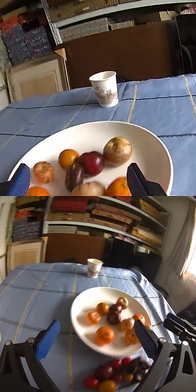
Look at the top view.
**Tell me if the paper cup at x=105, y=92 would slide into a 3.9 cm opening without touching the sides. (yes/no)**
no

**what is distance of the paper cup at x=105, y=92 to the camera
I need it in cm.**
44.6 cm

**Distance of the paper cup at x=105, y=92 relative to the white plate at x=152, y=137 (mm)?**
213 mm

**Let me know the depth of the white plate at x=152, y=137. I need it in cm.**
26.5 cm

